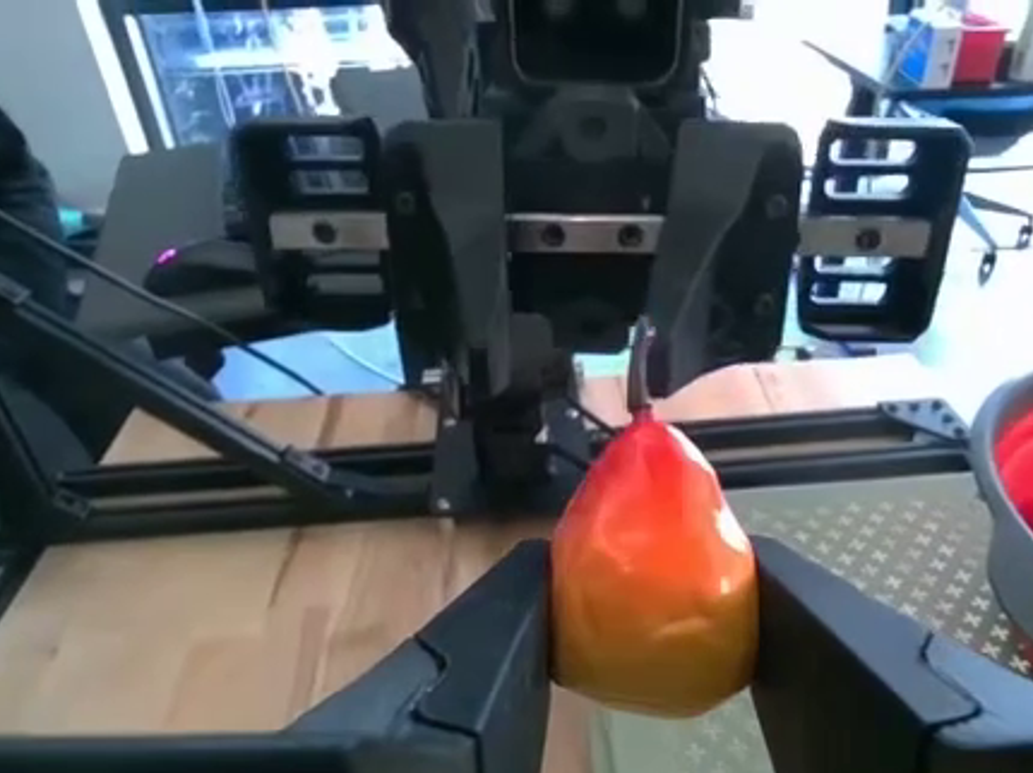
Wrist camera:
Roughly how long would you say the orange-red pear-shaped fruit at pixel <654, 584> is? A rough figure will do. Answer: 4 centimetres
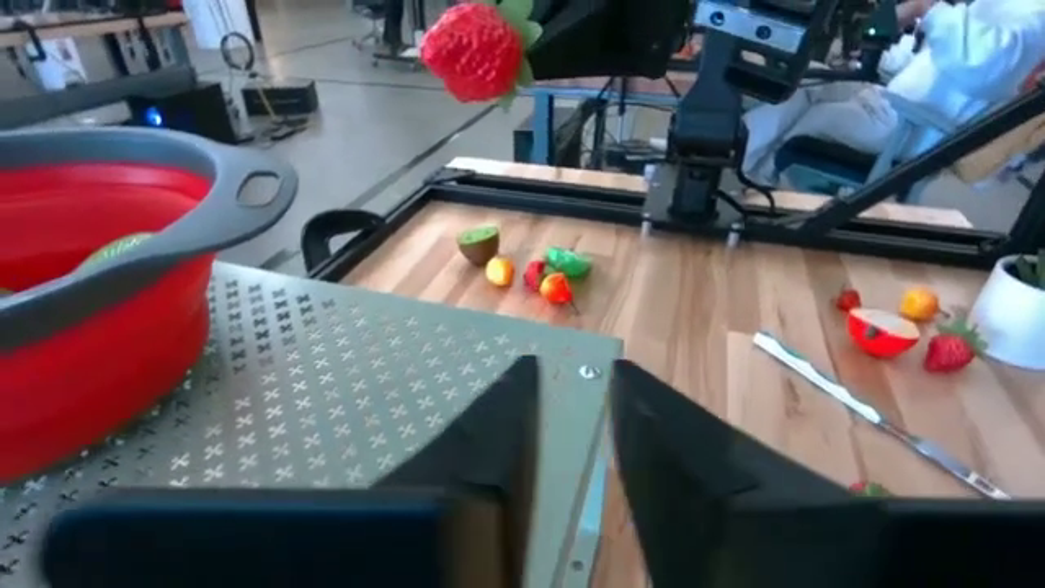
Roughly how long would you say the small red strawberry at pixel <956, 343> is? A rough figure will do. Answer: 5 centimetres
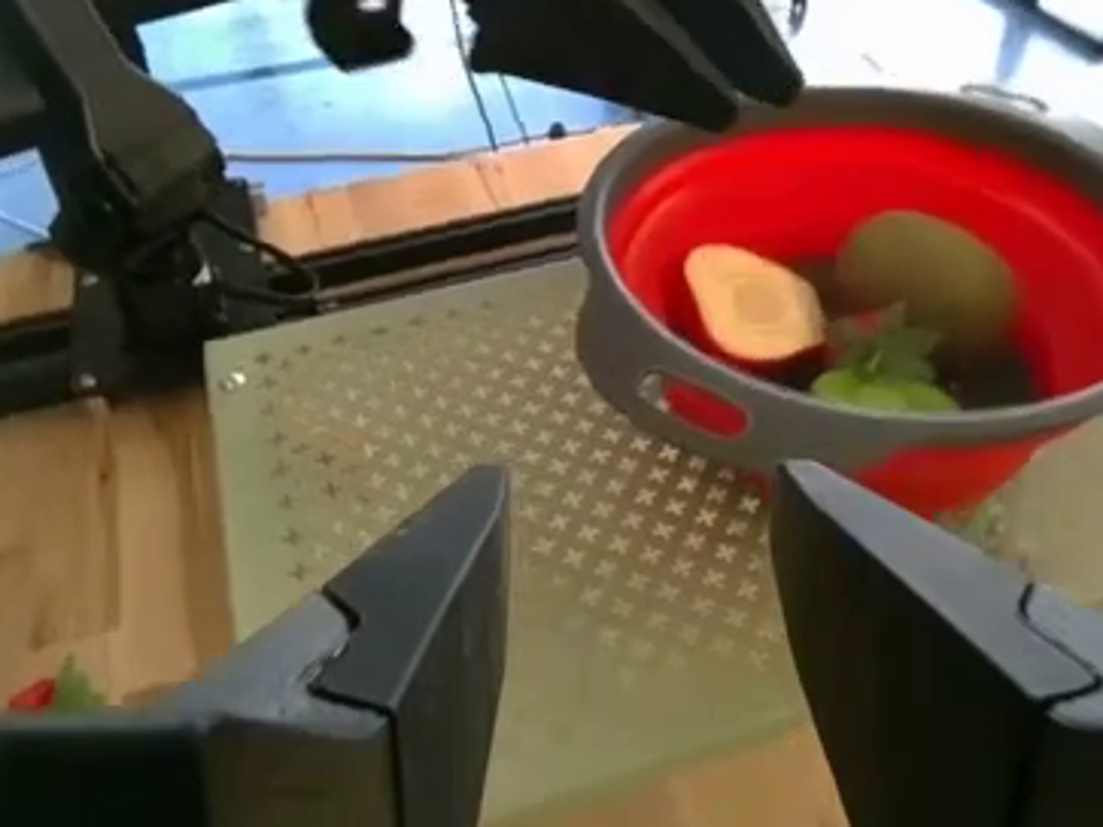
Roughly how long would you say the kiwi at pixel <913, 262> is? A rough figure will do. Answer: 7 centimetres
